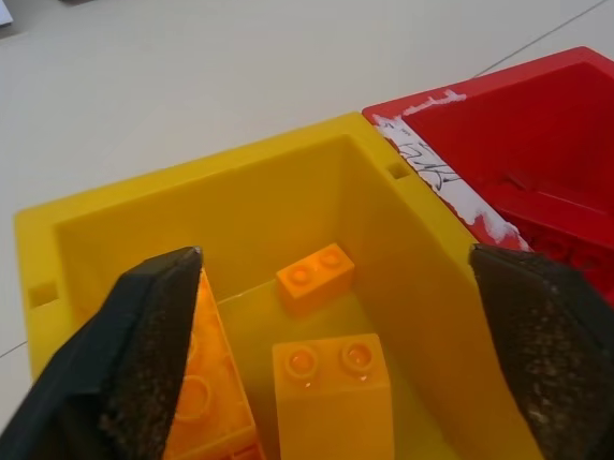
The z-distance from the camera to the yellow bin @ column 228, row 193 is 144 mm.
The longer studded orange brick @ column 203, row 407 lies at roughly 123 mm from the camera.
Subtracting the depth of the surface at column 219, row 198 from that of the surface at column 532, row 77 gives 27 mm.
The distance between the camera and the block @ column 332, row 401 comes out to 127 mm.
